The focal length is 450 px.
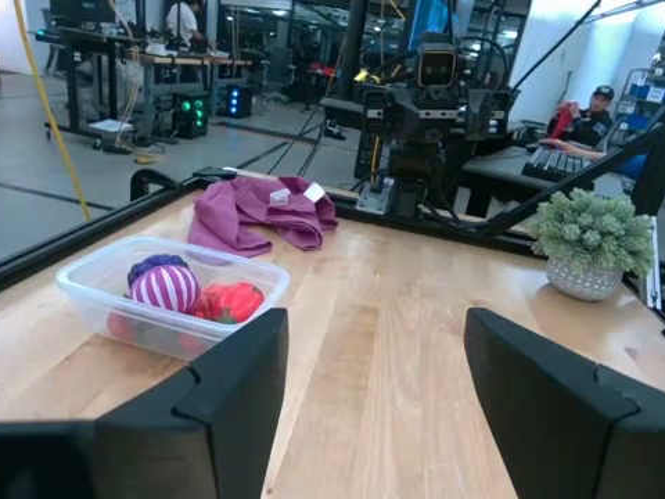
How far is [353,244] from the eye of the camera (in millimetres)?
664

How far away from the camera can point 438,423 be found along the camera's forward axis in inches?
13.63

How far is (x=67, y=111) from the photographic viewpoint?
4402mm

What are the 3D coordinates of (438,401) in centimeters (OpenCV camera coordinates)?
(8.9, 12.7, 37.1)

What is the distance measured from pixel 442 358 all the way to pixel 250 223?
362 millimetres

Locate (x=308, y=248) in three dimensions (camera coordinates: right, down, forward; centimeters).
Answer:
(-3.3, -0.1, 62.6)

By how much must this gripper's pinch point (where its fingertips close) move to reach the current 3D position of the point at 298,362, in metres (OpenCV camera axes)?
(-0.042, 0.078, 0.282)

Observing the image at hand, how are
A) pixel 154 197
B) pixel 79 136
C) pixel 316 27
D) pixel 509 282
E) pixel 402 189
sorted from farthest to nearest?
pixel 316 27 → pixel 79 136 → pixel 402 189 → pixel 154 197 → pixel 509 282

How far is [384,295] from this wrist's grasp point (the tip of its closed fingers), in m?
0.427

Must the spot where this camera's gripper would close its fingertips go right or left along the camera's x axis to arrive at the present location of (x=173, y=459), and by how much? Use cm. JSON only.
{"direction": "left", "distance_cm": 2.9}

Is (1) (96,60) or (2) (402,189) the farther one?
(1) (96,60)

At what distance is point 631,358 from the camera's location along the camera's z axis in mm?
476

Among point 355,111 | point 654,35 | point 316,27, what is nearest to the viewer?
point 355,111

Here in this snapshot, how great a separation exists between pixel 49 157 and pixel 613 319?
413.8cm

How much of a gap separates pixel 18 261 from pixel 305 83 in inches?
199.29

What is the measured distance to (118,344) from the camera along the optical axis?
377 mm

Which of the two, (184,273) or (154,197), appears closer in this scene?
(184,273)

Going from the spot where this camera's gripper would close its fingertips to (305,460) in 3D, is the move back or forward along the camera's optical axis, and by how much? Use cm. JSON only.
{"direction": "forward", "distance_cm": 18.8}

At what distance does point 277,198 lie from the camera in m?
0.657

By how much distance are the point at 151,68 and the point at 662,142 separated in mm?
4325

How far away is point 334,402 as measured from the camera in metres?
0.351

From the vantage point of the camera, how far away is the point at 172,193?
0.711 m

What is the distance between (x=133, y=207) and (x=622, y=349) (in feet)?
2.104

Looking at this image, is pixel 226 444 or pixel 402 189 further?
pixel 402 189

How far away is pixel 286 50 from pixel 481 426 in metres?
5.263

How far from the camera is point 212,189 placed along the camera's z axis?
0.710 m

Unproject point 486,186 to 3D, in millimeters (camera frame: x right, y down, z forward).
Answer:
(377, -154, 1086)
